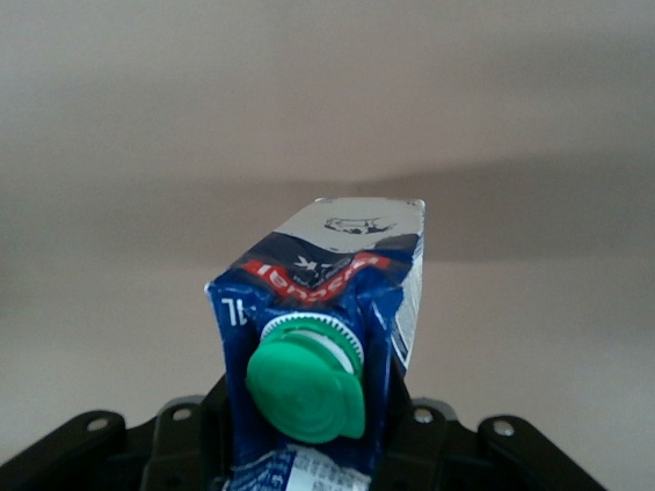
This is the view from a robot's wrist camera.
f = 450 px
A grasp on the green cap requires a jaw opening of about 3.2 centimeters.
